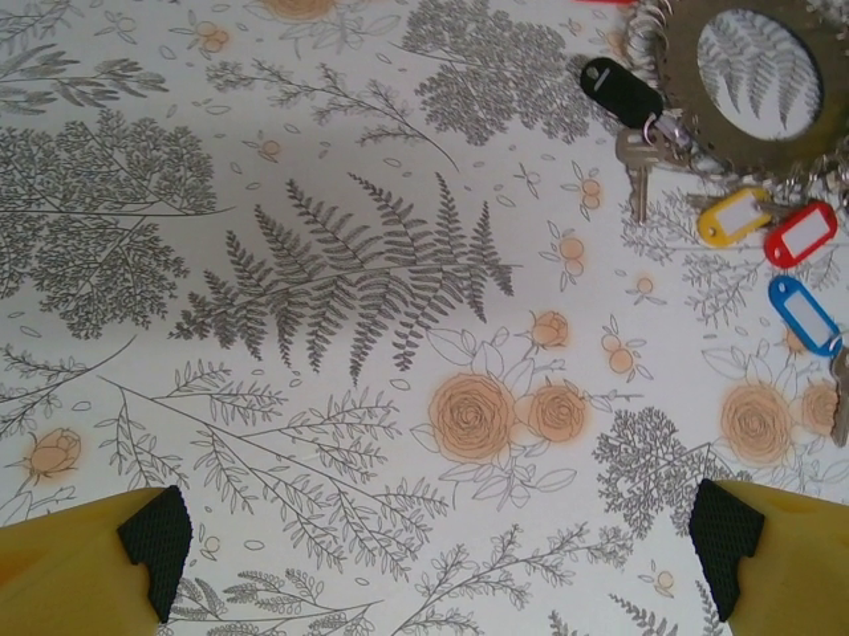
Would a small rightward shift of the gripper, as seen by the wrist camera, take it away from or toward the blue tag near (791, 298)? toward
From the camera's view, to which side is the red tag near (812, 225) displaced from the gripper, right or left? right
